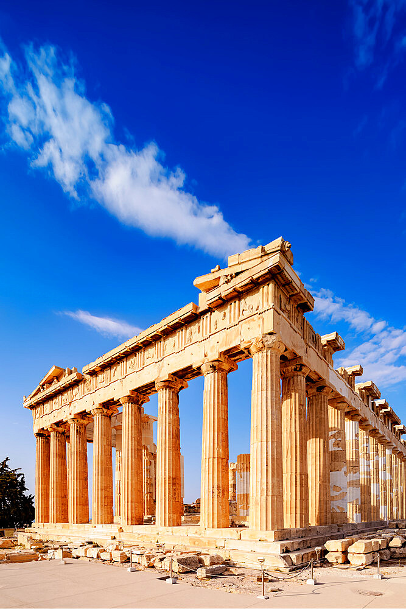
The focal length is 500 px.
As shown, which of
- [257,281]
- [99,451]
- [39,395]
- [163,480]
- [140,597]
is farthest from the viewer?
[39,395]

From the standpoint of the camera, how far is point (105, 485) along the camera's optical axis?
1194 inches

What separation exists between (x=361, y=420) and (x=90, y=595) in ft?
80.3

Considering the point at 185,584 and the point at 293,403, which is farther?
the point at 293,403

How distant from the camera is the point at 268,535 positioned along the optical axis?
16.3 m

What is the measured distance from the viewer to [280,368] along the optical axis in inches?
840

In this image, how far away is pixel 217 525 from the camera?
19484 mm

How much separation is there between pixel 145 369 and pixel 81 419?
10.3m

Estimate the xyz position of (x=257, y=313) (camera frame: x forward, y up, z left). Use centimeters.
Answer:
(1908, -36, -211)

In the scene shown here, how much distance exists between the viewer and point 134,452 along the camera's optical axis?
2700cm

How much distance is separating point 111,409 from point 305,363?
580 inches

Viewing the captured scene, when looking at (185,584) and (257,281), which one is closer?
(185,584)

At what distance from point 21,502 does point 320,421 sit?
34.0 m

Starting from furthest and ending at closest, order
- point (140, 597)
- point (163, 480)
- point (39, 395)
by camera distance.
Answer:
point (39, 395) > point (163, 480) > point (140, 597)

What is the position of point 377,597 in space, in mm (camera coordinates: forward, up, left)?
(11062, -6518, -3893)

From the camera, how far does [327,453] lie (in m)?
24.5

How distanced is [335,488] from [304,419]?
23.7 ft

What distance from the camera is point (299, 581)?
13.1m

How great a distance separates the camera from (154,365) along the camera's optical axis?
2595cm

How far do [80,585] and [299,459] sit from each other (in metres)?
10.1

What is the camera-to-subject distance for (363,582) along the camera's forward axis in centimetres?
1277

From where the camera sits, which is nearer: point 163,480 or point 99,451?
point 163,480

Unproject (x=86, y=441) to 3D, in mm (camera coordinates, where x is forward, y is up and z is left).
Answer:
(34906, -9652, 8218)
